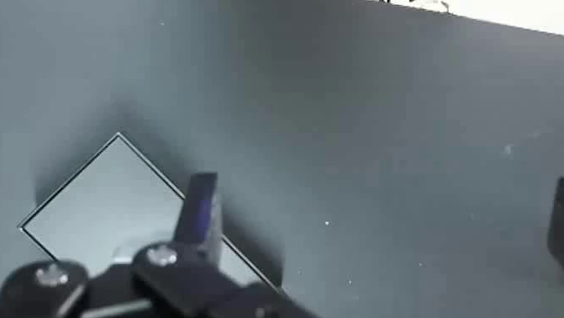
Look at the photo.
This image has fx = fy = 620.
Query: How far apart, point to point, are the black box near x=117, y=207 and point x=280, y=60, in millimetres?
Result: Just about 198 mm.
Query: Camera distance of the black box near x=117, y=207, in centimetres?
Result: Maybe 46.2 cm.
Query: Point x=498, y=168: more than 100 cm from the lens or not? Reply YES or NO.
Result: NO
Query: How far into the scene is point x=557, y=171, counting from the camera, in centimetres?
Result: I'd say 61.9 cm.
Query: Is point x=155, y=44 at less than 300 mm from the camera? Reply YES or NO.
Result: NO
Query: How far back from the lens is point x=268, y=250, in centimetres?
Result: About 56.8 cm.
